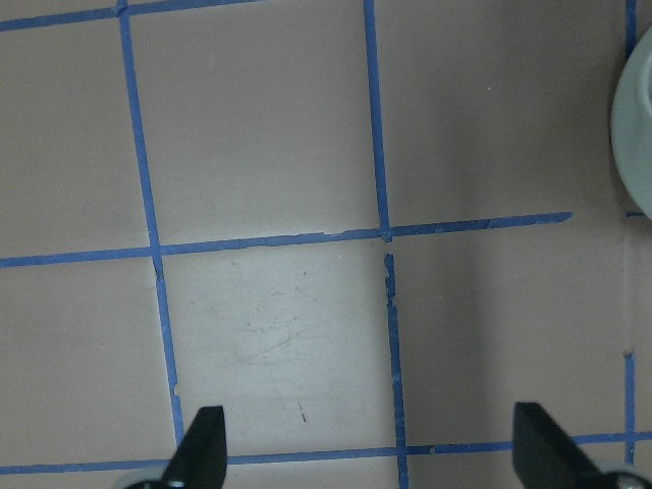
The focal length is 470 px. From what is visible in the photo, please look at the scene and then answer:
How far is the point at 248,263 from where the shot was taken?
0.489m

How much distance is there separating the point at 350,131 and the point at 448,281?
0.181 meters

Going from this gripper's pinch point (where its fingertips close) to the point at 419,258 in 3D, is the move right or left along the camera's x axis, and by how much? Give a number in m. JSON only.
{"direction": "right", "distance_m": 0.079}

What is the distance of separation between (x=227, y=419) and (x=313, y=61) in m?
0.385

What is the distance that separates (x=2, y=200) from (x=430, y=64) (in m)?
0.459

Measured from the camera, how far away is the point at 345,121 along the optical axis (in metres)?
0.465

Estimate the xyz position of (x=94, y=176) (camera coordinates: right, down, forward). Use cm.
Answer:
(-24.3, -6.9, 48.4)

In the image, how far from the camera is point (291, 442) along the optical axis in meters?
0.515

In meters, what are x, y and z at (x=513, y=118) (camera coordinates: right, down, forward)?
(0.178, -0.121, 0.457)

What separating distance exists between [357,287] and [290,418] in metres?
0.162

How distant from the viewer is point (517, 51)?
0.448 meters

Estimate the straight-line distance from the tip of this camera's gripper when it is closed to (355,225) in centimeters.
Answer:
32.8

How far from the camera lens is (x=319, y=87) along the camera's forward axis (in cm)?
46.1

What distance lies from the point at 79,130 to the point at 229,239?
0.187 m

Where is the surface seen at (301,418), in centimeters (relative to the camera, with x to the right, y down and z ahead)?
(-3.2, 18.9, 51.0)

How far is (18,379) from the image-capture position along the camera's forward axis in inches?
20.46

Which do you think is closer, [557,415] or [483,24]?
[483,24]

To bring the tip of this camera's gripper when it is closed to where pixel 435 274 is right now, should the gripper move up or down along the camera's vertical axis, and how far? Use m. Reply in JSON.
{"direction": "up", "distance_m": 0.027}

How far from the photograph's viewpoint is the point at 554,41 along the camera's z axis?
0.445 metres

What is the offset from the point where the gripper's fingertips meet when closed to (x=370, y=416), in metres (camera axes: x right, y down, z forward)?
(0.031, 0.127, 0.346)

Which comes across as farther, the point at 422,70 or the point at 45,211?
the point at 45,211

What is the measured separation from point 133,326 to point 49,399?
0.438 feet

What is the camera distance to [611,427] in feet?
1.628

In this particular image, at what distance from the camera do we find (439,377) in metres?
0.497

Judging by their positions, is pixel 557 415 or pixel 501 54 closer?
pixel 501 54
